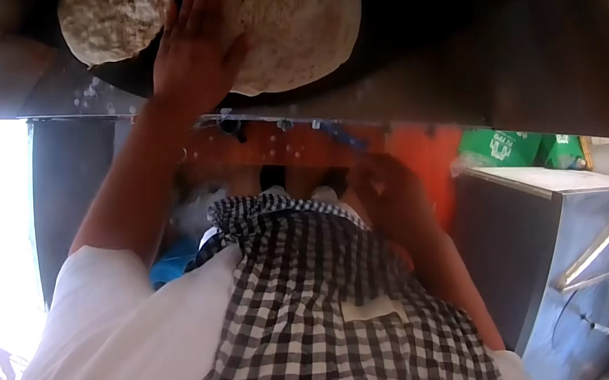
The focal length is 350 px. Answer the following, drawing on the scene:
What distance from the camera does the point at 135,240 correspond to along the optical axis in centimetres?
32.8

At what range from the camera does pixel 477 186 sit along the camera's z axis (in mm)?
1134

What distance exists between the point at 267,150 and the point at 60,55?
2.700ft

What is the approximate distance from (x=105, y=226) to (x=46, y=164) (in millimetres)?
412

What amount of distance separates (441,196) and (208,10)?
1.44 metres

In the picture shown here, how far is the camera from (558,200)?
2.217 feet

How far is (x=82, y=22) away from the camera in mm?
389

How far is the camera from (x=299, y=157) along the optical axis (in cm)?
119.7

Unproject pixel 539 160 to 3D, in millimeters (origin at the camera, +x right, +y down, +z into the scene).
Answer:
(1141, -115, 1389)

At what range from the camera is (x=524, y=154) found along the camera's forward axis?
144.1 centimetres

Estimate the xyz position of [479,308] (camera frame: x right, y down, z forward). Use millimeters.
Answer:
(222, 153, 380)

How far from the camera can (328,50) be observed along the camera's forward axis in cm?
41.1

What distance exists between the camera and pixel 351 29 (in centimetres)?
40.9

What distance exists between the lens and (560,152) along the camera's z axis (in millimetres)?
1247

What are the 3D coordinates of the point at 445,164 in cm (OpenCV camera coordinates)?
(63.9, -10.4, 147.8)
